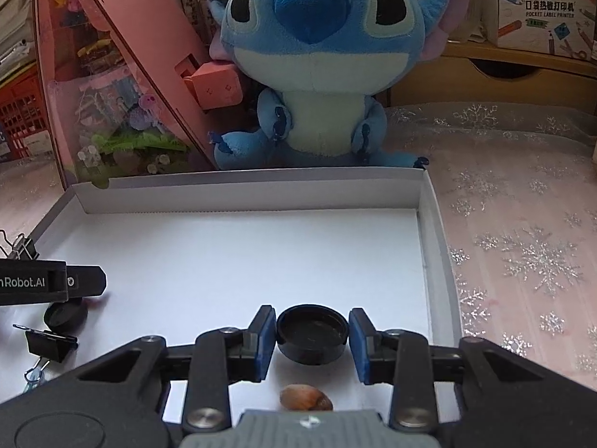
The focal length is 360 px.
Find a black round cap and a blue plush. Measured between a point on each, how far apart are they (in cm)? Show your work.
Black round cap: at (311, 333), depth ~ 15.4 cm
Blue plush: at (322, 20), depth ~ 19.1 cm
Difference in the image plane ~ 17.2 cm
Depth difference = 19.1 - 15.4 = 3.7 cm
Straight-line distance = sqrt(difference in the image plane**2 + depth difference**2) = sqrt(17.2**2 + 3.7**2) = 17.6 cm
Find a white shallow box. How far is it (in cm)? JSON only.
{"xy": [191, 253], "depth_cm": 23.8}
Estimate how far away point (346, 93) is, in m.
0.235
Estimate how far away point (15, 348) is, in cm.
18.0
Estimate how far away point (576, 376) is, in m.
0.141
